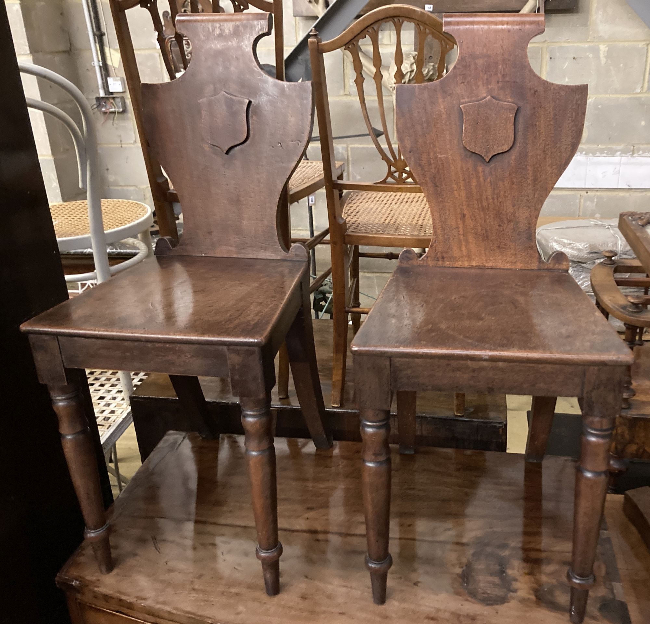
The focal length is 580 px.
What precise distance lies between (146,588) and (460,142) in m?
1.09

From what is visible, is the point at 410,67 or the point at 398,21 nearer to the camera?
the point at 398,21

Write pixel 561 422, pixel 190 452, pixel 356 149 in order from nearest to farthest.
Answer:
1. pixel 190 452
2. pixel 561 422
3. pixel 356 149

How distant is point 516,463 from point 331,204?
81 cm

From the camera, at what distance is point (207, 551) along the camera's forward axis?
47.8 inches

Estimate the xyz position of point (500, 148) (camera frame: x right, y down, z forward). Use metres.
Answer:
(0.36, -0.34, 1.21)

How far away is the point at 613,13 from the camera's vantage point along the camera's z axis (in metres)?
2.62

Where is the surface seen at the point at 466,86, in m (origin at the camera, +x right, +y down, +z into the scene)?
(0.29, -0.46, 1.20)

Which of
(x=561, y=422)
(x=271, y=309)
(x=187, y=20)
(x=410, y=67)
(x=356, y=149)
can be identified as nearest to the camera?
(x=271, y=309)

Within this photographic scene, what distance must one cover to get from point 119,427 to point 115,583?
0.60 metres

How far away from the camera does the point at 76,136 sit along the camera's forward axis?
1.44m

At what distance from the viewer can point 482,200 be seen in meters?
1.24

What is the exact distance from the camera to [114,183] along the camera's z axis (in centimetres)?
337

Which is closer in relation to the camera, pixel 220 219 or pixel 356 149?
pixel 220 219

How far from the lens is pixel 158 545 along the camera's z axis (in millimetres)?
1237

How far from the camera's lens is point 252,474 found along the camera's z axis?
3.26 ft

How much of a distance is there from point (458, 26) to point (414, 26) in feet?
5.71

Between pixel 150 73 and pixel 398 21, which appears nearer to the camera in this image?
pixel 398 21

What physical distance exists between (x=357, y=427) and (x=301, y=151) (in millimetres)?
812

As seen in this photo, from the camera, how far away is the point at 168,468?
1487 mm

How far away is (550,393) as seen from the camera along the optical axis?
0.91m

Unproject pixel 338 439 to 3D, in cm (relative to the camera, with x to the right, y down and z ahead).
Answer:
(4, 38, 173)

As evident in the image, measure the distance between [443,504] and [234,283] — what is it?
2.23 ft
